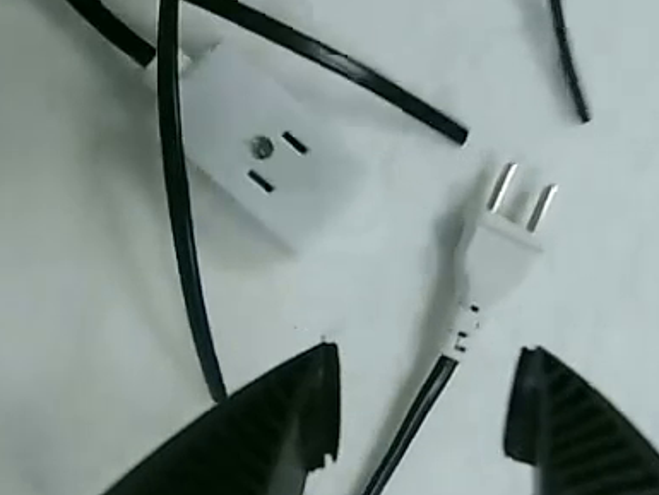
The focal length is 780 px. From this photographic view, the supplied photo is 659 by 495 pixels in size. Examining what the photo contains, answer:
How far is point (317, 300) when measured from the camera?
204mm

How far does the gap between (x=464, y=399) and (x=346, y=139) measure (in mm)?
77

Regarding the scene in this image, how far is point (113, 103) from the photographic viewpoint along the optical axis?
19.6cm

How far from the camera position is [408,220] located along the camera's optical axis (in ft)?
0.682

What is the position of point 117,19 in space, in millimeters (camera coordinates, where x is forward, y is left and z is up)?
(192, 51, 55)

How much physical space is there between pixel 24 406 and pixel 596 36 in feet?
0.592

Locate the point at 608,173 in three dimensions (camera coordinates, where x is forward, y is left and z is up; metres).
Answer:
(0.218, -0.079, 0.021)

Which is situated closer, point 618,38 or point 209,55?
point 209,55

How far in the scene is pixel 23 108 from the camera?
192 millimetres

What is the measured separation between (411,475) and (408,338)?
37mm

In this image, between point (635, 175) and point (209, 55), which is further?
point (635, 175)

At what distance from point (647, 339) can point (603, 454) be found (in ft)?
0.435

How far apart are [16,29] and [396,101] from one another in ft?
0.310

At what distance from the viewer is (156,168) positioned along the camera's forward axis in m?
0.197

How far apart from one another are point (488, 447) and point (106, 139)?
0.129 metres

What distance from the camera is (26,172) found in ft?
0.631

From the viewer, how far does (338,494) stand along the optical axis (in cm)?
20.4

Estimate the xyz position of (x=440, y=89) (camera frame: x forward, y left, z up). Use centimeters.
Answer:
(21.0, -3.0, 4.3)

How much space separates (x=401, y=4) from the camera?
0.684ft

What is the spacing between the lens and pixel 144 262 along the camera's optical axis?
197 mm
